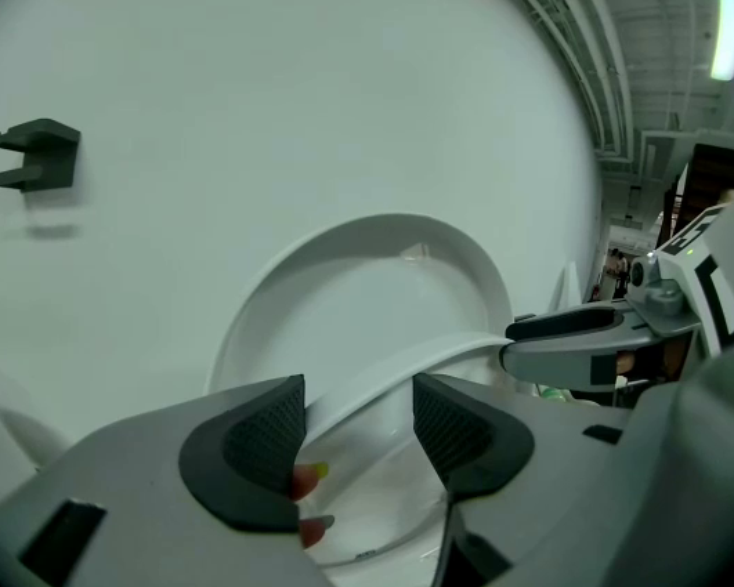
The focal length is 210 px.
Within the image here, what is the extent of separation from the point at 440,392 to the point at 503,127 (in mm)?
758

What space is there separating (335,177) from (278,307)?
0.812ft

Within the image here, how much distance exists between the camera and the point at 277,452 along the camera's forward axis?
0.07m

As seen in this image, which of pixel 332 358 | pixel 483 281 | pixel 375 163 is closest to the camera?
pixel 332 358

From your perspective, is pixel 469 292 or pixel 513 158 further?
pixel 513 158

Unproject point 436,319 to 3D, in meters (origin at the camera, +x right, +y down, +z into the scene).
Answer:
(0.077, 0.030, 0.229)

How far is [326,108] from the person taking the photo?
279 mm

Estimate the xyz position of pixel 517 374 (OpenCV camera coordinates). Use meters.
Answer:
(0.097, 0.054, 0.116)

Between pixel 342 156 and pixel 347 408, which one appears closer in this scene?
pixel 347 408

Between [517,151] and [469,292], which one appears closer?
[469,292]

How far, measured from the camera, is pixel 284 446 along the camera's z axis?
0.237ft

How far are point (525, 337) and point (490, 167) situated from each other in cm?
47.4

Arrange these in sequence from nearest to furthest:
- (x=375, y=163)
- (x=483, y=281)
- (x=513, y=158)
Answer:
1. (x=483, y=281)
2. (x=375, y=163)
3. (x=513, y=158)

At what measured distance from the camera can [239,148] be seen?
244 millimetres

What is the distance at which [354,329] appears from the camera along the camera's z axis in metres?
0.19

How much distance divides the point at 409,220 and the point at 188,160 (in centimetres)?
34.5

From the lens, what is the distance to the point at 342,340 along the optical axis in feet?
0.60

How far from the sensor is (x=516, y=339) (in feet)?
0.56

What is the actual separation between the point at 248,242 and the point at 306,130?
20.7 centimetres

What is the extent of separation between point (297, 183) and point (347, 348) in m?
0.26

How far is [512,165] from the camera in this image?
1.532 feet

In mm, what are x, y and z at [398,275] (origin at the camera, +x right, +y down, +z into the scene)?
(31, -17, 199)

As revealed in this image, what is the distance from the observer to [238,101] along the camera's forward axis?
0.726ft
